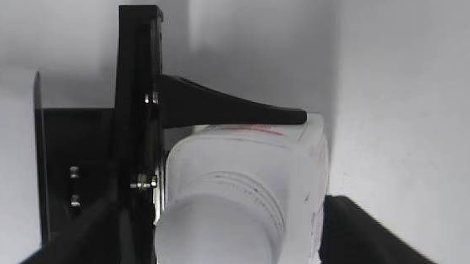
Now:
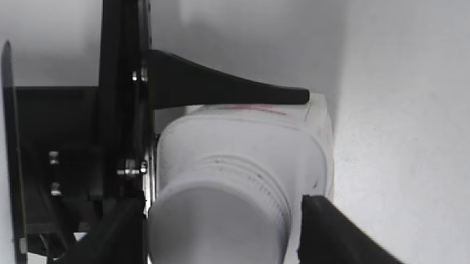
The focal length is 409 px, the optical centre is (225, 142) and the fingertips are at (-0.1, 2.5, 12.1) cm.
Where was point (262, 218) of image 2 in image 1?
[257, 227]
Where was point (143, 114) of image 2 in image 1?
[154, 132]
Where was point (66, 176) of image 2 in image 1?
[84, 189]
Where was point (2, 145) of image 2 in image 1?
[33, 163]
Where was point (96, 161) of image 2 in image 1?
[111, 175]
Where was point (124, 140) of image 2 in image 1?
[136, 156]
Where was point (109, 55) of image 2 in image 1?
[124, 79]
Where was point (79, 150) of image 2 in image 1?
[96, 165]
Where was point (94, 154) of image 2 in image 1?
[110, 169]
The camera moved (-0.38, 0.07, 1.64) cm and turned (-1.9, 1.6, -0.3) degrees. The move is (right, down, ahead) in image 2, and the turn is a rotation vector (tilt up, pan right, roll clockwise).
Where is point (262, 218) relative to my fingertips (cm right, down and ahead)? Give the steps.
In image 1: (257, 227)
Lens distortion: small
With the camera's turn undone = (257, 227) rotated by (1.9, -1.6, 0.3) degrees = (245, 213)
Parallax in x = 245 - 262 = -17 px
Pixels from centre = 245 - 225 = 20 px
Depth = (focal length * move right - pixels from centre * move ahead) / parallax = (409 * (-0.38) - 20 * 1.64) / (-17) = (-155.42 - 32.8) / (-17) = -188.22 / (-17) = 11.1 cm
Right of the camera = (x - centre x) * depth / focal length = (262 - 225) * 11.1 / 409 = 1.0 cm
Down from the camera = (y - centre y) * depth / focal length = (218 - 142) * 11.1 / 409 = 2.1 cm
Offset = (right, down, depth) - fingertips = (1.0, 2.1, 11.1) - (-0.1, 2.5, 12.1) = (1.1, -0.4, -1.0) cm
If I closed now, would that point be between the fingertips? yes
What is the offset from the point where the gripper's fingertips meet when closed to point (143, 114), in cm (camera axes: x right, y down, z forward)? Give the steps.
In image 1: (154, 132)
Lens distortion: small
With the camera's turn undone = (154, 132) rotated by (1.9, -1.6, 0.3) degrees = (142, 118)
Parallax in y = 118 - 114 = 4 px, too small to triangulate
Depth by eye: about 17.7 cm
Right of the camera = (x - centre x) * depth / focal length = (143 - 225) * 17.7 / 409 = -3.5 cm
Down from the camera = (y - centre y) * depth / focal length = (114 - 142) * 17.7 / 409 = -1.2 cm
Offset = (right, down, depth) - fingertips = (-3.5, -1.2, 17.7) - (-0.1, 2.5, 12.1) = (-3.4, -3.7, 5.6) cm
If I closed now, would that point be between the fingertips? no
